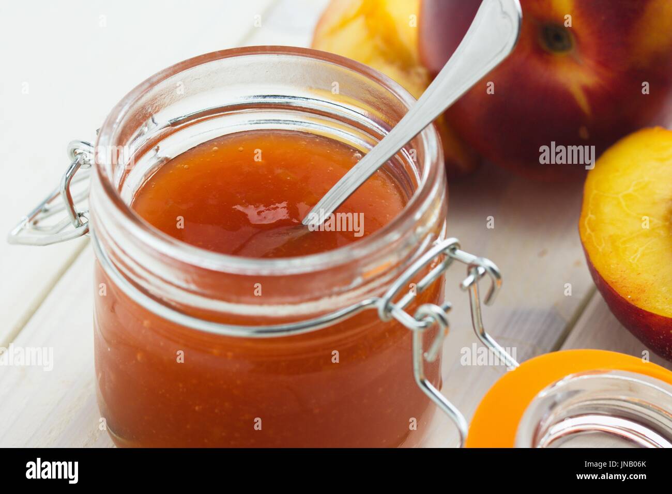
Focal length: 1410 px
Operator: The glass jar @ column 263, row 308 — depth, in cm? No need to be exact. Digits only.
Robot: 31
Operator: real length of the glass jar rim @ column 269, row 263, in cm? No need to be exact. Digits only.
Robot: 8
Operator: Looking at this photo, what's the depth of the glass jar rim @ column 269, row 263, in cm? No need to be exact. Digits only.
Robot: 30
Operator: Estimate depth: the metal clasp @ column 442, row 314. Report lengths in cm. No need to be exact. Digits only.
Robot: 31
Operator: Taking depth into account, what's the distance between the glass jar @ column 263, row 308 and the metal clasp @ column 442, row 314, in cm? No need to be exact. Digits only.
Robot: 4
